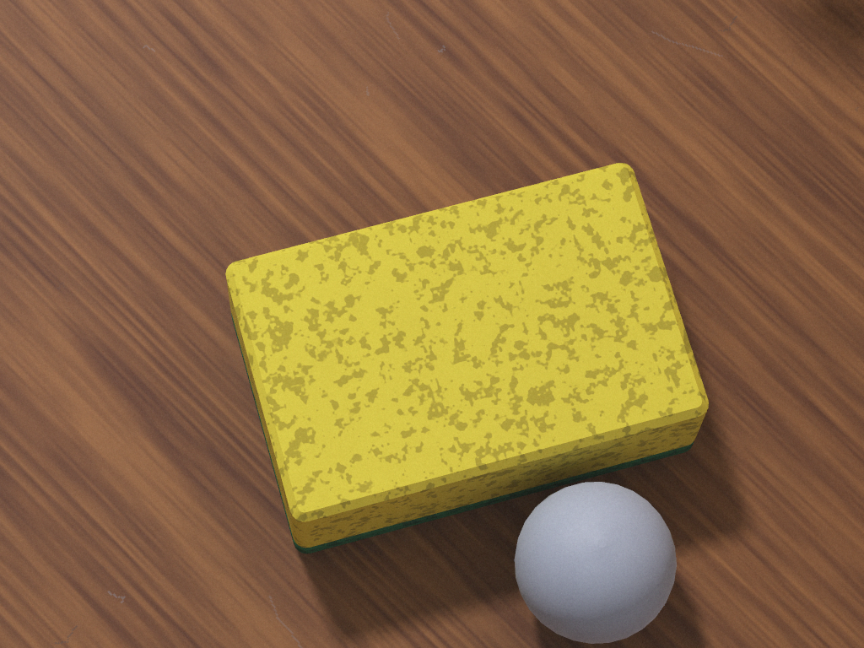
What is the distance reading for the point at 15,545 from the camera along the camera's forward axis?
0.765 meters

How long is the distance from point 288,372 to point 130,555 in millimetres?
71

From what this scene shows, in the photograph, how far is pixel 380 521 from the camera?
29.64 inches

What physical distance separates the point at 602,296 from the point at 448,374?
47 millimetres

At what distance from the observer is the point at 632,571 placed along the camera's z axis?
0.726 m

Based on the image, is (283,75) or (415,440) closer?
(415,440)

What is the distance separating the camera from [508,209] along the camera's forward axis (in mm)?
757

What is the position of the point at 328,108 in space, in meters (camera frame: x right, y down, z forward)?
(-0.030, -0.062, 0.807)

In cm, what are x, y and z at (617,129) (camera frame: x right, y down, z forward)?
(5.3, -5.6, 80.7)

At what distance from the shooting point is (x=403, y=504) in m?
0.743

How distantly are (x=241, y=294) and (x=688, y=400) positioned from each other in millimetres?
122

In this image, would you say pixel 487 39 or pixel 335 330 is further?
pixel 487 39

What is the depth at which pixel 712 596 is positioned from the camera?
2.511 feet

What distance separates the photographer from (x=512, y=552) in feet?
2.519

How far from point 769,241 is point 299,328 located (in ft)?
0.469

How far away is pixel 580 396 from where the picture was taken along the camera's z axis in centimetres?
74.1

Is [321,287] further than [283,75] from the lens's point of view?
No
